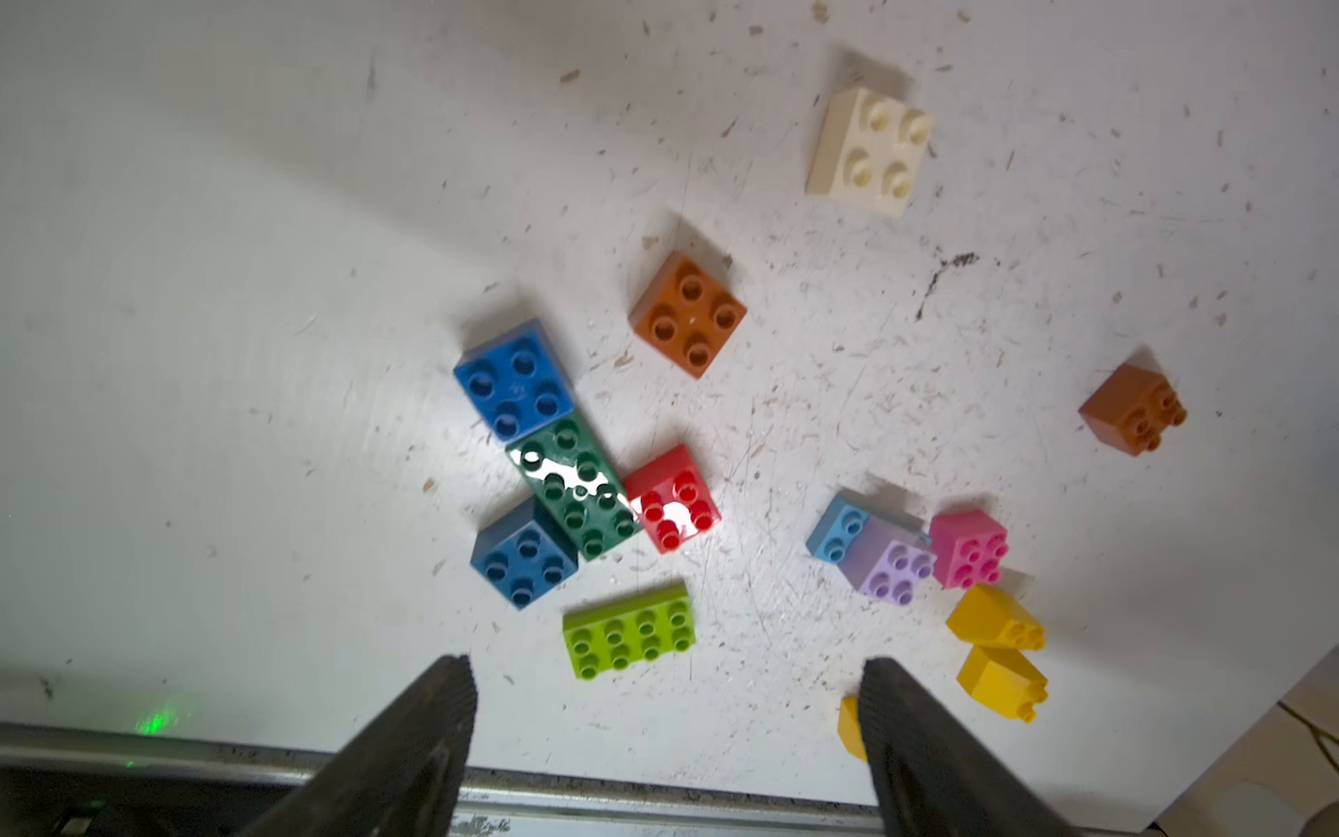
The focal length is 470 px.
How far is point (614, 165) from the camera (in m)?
0.162
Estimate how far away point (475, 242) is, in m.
0.162
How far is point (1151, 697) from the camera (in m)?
0.380
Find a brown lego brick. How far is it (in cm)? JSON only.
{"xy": [1132, 408], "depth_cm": 23.0}
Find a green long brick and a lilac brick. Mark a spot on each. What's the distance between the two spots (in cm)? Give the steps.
Green long brick: at (634, 629), depth: about 22.9 cm
Lilac brick: at (886, 565), depth: about 22.2 cm
Gap across the image: about 12.4 cm
Depth gap = 22.9 - 22.2 = 0.7 cm
Total distance = sqrt(gap across the image^2 + depth gap^2) = sqrt(12.4^2 + 0.7^2) = 12.4 cm
